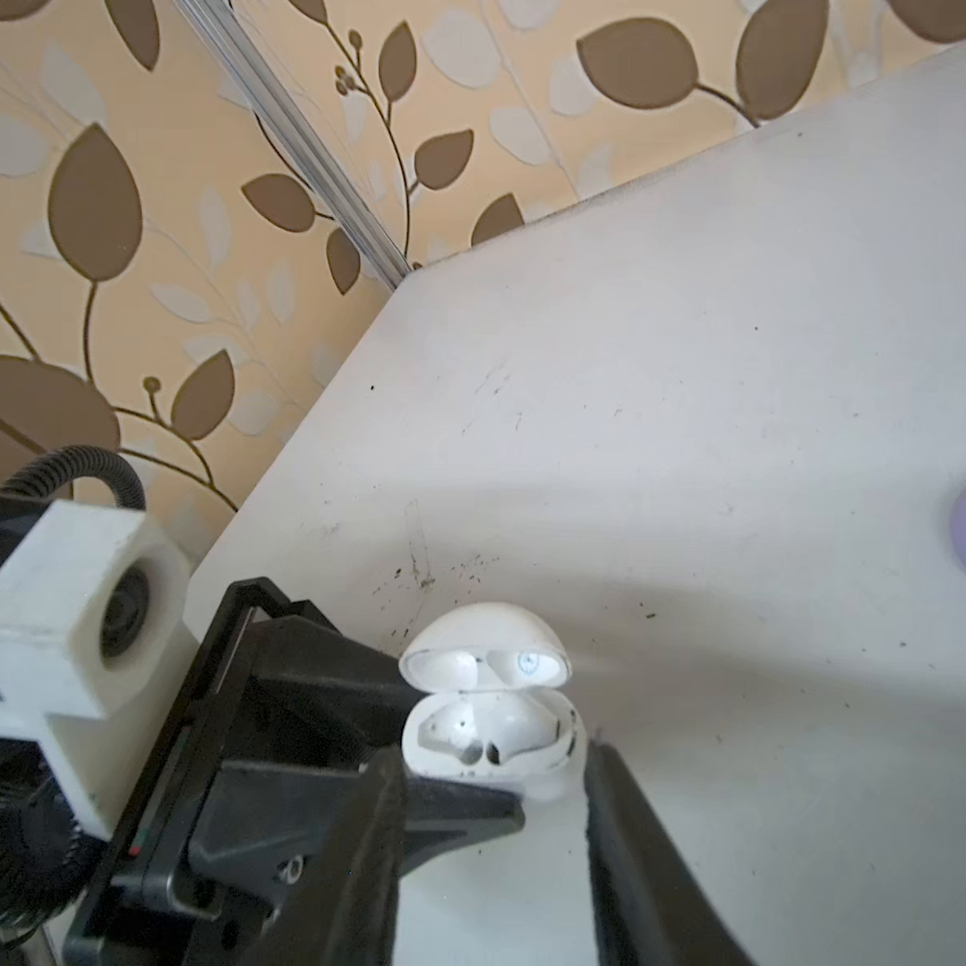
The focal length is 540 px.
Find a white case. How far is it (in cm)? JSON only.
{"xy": [489, 709], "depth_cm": 13.8}
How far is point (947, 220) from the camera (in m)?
0.294
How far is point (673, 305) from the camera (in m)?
0.383
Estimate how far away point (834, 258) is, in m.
0.323
